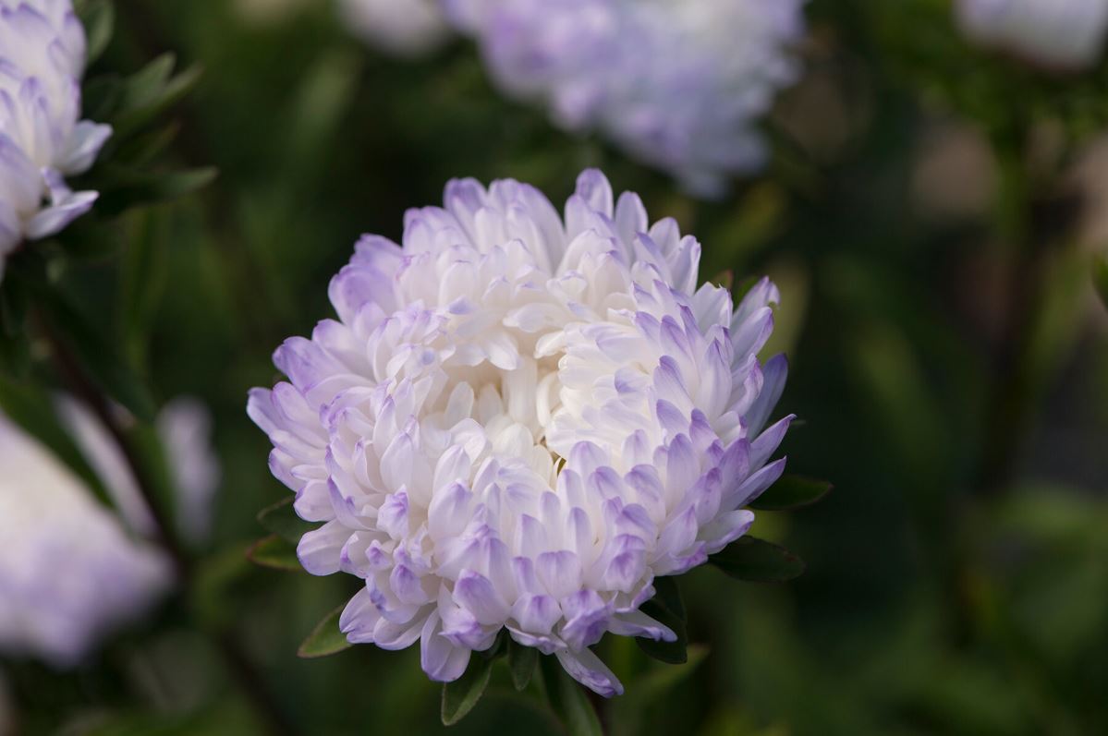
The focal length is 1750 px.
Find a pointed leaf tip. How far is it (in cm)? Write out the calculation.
Pixel: (758, 561)
Edges: (709, 557), (803, 567)
Span in pixels = sqrt((803 - 709)^2 + (567 - 557)^2) = 95 px
Actual span: about 1.5 cm
Depth = focal length * actual span / span in pixels = 1750 * 1.5 / 95 = 27.6 cm
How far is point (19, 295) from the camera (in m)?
0.328
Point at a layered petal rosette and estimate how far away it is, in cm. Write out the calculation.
Pixel: (523, 423)
Edges: (301, 547), (775, 290)
Span in pixels = sqrt((775 - 301)^2 + (547 - 290)^2) = 539 px
Actual span: about 8.4 cm
Depth = focal length * actual span / span in pixels = 1750 * 8.4 / 539 = 27.3 cm
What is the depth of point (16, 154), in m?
0.300
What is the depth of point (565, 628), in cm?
26.1
